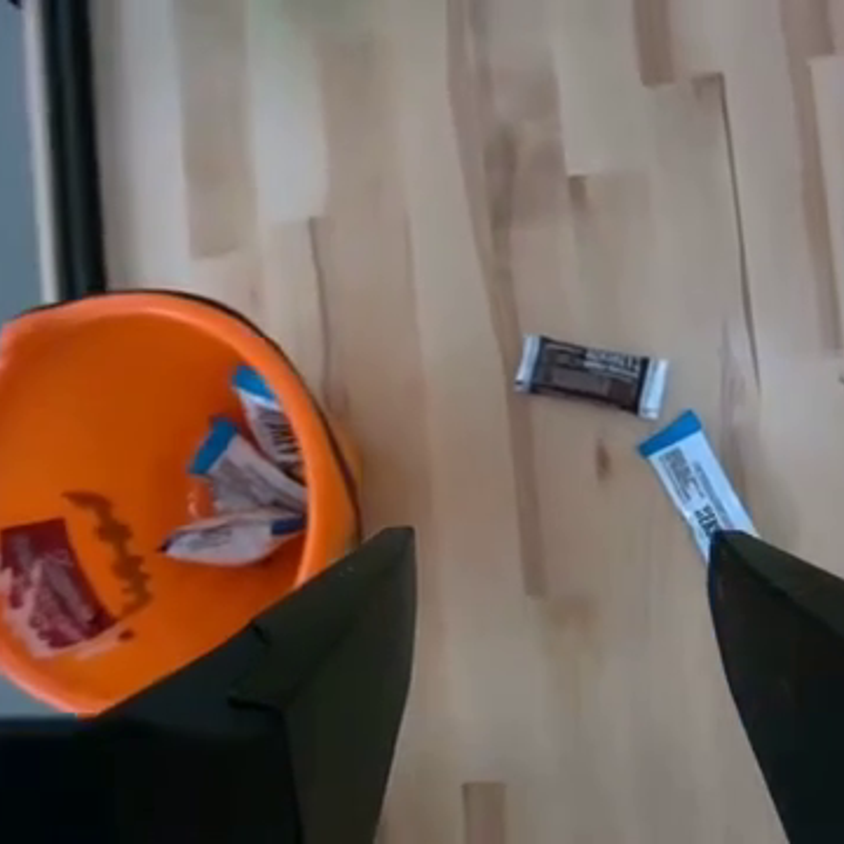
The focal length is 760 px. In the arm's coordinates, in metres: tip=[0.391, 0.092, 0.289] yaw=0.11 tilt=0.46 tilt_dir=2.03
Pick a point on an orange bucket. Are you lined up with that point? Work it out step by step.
Orange bucket: pixel (85, 613)
Going straight down, the gripper lands at: (612, 510)
Offset right in the image ≈ -0.235 m
Offset up in the image ≈ -0.045 m
Image right, in the arm's axes = (cos(yaw), sin(yaw)) = (cos(0.11), sin(0.11)) = (0.994, 0.110)
Image up, in the arm's axes = (-sin(yaw), cos(yaw)) = (-0.110, 0.994)
Move = offset right × image right + offset up × image up = -0.235 × (0.994, 0.110) + (-0.045) × (-0.110, 0.994) = (-0.229, -0.071) m
New position = tip + move = (0.391, 0.092) + (-0.229, -0.071) = (0.162, 0.021) m
Distance to move = √((-0.229)² + (-0.071)²) = 0.240 m
Lined up (within 0.02 m)? 0.240 ≥ 0.02, so no
